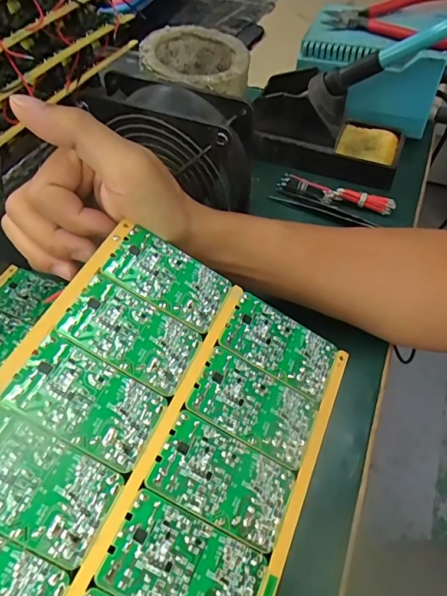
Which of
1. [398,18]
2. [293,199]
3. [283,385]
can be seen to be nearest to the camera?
[283,385]

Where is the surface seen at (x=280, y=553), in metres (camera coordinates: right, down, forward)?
(0.025, 0.110, 0.186)

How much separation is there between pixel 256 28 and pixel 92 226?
0.537 metres

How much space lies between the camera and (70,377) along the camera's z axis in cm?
19.0

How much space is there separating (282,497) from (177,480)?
50 millimetres

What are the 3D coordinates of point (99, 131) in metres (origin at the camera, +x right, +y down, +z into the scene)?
(-0.060, -0.081, 0.209)

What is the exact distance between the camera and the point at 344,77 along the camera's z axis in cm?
38.7

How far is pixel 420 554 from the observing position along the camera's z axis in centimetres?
40.0

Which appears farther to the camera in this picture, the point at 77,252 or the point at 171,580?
the point at 77,252

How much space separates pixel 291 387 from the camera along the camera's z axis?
22.5 cm

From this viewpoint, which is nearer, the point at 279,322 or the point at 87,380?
the point at 87,380

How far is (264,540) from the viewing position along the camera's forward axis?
187 millimetres

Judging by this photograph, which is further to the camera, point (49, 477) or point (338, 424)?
point (338, 424)

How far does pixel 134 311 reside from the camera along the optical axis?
8.42 inches

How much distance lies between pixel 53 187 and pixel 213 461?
0.508 ft

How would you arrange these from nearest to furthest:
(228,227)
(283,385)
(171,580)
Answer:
1. (171,580)
2. (283,385)
3. (228,227)

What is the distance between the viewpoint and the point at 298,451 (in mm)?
210

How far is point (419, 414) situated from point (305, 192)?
2.948 feet

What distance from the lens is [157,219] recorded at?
0.230 metres

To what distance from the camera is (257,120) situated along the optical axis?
423 mm

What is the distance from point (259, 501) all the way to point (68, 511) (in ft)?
0.266

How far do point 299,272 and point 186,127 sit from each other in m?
0.118

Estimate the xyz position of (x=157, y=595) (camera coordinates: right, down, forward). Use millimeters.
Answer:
(-25, 114, 165)
